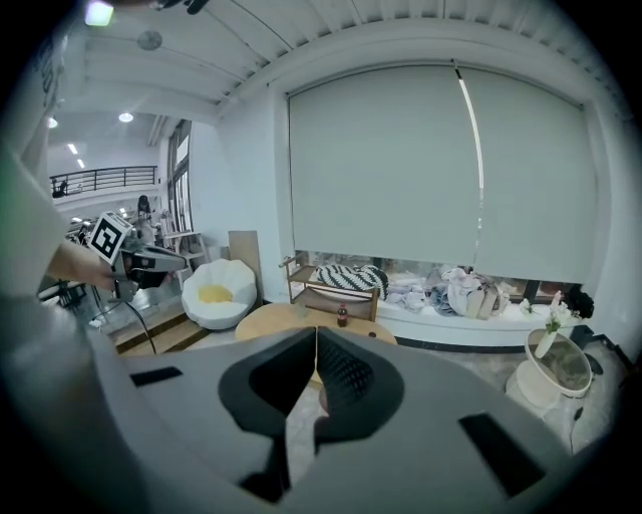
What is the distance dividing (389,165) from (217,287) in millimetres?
2186

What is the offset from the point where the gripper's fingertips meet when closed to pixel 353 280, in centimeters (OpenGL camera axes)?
(22.4, -11.0, -80.0)

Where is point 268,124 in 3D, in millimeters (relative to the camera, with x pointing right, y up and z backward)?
(-512, 1329, -1240)

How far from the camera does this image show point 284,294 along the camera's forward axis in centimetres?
167.6

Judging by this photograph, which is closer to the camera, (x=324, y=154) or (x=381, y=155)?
(x=381, y=155)

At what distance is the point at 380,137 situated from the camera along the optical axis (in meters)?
1.011

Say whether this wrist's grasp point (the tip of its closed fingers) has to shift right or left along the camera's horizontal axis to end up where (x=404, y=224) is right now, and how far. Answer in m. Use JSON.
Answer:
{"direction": "right", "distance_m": 0.706}

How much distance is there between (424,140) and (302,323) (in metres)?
1.635

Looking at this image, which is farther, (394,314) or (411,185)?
(394,314)

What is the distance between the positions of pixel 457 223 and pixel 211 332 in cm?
253.6

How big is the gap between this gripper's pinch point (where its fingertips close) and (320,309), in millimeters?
1056

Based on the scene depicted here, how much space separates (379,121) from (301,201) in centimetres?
103.5

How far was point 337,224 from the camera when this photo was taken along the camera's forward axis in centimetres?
139.3

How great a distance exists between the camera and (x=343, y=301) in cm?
120.2

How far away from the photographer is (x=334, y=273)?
1007 mm

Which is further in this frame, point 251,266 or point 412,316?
point 251,266

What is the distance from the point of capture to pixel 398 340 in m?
1.168

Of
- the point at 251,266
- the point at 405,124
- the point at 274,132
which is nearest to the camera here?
the point at 405,124

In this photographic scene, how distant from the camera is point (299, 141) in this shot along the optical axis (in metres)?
1.353

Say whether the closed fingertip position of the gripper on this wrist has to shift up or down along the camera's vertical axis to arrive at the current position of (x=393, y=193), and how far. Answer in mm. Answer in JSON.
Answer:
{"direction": "up", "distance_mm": 541}

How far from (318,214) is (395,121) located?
1073 millimetres

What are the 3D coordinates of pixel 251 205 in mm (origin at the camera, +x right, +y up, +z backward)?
(-756, 551, -1590)

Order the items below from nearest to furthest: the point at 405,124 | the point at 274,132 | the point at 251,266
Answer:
the point at 405,124 → the point at 274,132 → the point at 251,266

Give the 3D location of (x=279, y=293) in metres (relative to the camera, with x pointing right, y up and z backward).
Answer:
(-0.453, -0.463, -1.711)

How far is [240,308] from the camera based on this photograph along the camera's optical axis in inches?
55.82

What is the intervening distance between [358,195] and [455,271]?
104.4cm

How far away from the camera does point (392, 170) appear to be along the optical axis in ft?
3.445
